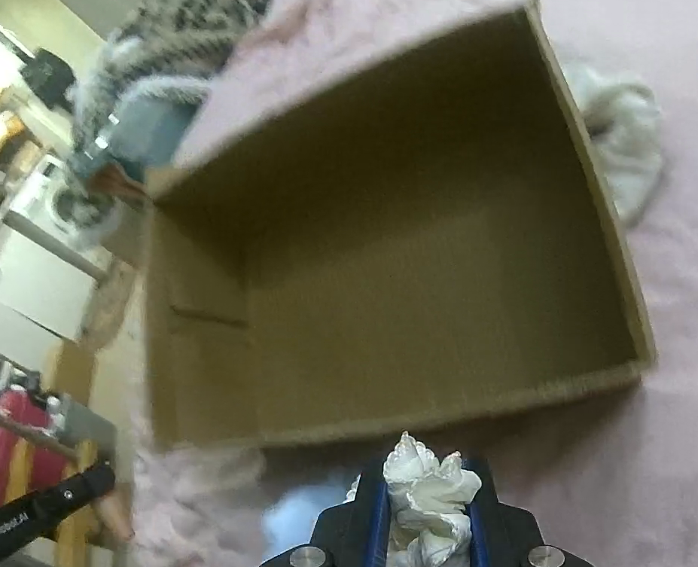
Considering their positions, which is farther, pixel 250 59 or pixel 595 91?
pixel 250 59

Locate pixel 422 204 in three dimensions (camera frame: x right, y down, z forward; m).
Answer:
(0.049, -0.054, 0.310)

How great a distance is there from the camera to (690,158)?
245mm

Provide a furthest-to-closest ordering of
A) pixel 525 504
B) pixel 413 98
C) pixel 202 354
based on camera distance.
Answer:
pixel 202 354 > pixel 413 98 > pixel 525 504

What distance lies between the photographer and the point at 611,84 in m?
0.260

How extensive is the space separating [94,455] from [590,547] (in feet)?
5.229

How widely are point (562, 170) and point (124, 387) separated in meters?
1.882

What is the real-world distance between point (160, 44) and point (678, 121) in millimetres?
790

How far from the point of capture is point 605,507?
0.559 feet

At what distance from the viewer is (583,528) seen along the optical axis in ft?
0.562

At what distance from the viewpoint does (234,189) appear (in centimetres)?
32.9

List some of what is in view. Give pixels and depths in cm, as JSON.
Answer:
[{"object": "scrunched white cloth", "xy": [431, 509], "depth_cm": 9.8}]

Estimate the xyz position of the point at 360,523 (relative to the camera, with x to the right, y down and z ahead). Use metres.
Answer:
(0.001, 0.050, 0.088)

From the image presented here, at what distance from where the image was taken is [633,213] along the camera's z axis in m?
0.251

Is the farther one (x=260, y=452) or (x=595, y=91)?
(x=260, y=452)

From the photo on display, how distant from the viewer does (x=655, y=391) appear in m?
0.189

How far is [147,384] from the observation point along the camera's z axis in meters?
0.281

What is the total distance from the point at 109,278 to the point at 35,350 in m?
0.673
